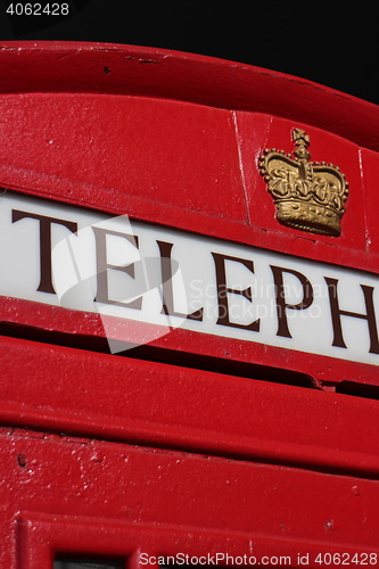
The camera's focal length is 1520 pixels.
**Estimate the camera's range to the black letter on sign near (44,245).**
Around 1.32 metres.

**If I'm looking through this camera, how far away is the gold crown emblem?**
Around 1.48 metres.

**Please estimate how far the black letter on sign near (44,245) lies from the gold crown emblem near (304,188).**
Around 0.30 metres.

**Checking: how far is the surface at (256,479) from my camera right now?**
Around 1.31 metres.

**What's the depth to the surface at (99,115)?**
Around 1.42 metres.

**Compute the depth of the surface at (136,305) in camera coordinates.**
Around 1.33 metres.

